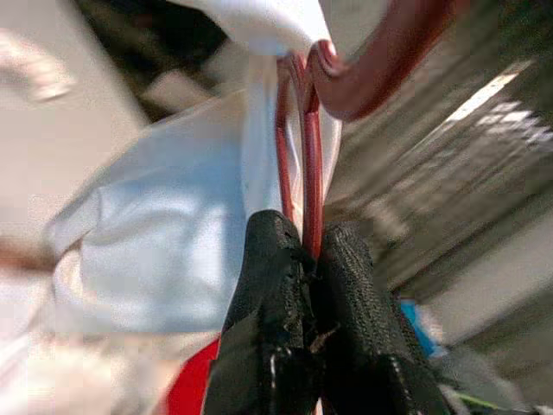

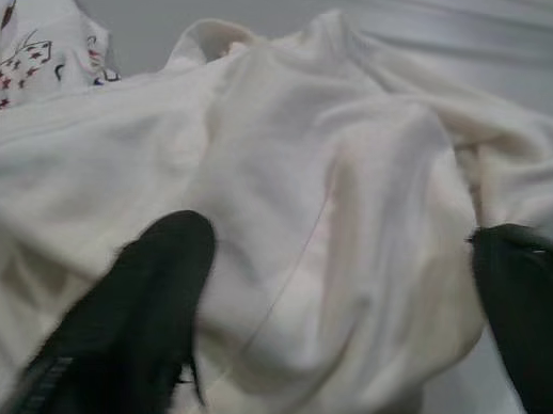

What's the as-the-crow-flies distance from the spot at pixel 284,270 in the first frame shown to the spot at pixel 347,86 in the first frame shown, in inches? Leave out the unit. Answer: 1.6
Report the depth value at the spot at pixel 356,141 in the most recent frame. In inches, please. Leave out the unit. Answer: 5.0
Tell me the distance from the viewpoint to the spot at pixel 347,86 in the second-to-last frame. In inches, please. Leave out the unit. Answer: 2.9
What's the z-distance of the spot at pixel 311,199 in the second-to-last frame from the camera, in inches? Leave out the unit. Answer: 3.4
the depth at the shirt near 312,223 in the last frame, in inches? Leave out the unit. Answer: 4.5
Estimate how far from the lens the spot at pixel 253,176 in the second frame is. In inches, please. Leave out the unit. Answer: 4.5
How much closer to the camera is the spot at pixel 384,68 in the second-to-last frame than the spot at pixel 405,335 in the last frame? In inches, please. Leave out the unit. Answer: 1.3
